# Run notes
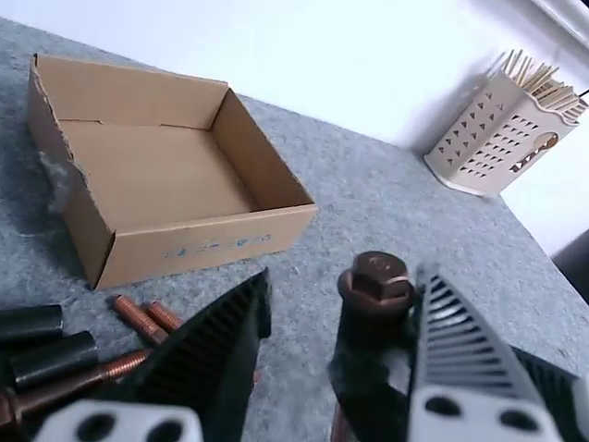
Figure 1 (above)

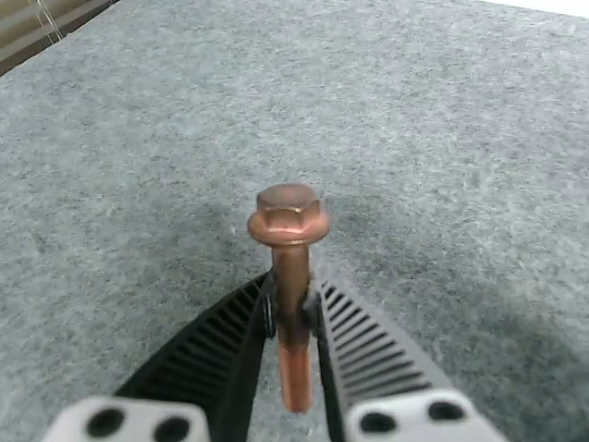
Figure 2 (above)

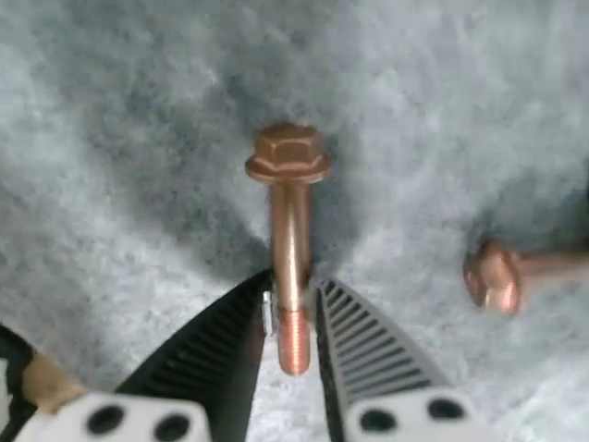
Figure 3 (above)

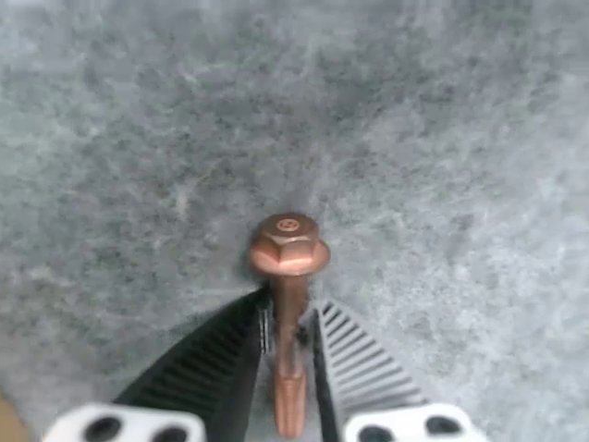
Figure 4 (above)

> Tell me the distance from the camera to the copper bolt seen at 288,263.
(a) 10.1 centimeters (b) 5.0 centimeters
a
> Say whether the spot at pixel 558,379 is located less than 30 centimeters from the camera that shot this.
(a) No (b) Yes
b
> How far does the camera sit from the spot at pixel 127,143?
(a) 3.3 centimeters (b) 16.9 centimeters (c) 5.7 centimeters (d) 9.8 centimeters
d
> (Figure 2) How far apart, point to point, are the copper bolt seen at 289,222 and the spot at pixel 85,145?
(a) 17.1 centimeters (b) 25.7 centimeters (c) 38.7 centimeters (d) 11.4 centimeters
b
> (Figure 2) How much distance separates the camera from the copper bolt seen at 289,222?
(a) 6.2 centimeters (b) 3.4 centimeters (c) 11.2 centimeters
c
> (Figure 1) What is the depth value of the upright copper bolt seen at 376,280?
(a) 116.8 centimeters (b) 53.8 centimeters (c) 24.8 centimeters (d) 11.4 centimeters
d
